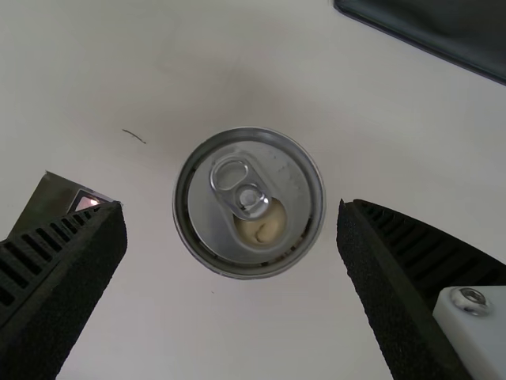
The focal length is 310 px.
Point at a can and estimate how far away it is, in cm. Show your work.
Pixel: (248, 198)
Endpoints: (195, 149), (302, 256)
Apparent size = √((302 - 195)² + (256 - 149)²) = 151 px
Real size ≈ 12.5 cm
Depth = focal length · real size / apparent size = 310 · 12.5 / 151 = 25.7 cm
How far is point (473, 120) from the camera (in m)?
0.30
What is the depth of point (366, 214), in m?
0.10
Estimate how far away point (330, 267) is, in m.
0.26
